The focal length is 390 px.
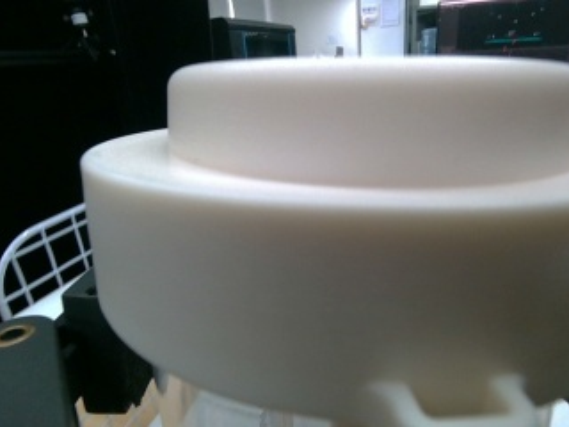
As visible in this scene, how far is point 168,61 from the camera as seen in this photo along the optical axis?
1.317m

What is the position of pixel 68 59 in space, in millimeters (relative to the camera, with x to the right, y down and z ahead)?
(-650, -465, 1196)

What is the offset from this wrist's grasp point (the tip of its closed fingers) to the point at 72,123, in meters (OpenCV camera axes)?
(-0.673, -0.286, 1.121)

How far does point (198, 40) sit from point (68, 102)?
450mm

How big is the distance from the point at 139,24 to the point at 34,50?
1.083 feet

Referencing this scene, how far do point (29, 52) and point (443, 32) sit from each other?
1.580 m

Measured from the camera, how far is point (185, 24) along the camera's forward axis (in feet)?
4.194

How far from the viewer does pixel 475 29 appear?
5.367ft

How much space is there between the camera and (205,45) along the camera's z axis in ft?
4.259

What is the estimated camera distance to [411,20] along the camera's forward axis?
351.1 cm

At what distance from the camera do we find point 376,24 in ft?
11.863

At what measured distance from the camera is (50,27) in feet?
3.770

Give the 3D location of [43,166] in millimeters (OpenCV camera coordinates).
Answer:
(-690, -136, 1142)

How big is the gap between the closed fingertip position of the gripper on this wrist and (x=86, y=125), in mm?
1371

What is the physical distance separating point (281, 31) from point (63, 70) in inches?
39.68

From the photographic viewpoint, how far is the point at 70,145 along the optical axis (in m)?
1.232

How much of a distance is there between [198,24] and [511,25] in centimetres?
129.3

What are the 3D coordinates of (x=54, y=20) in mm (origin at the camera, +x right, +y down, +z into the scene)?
(-670, -563, 1156)

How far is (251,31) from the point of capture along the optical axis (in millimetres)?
1603
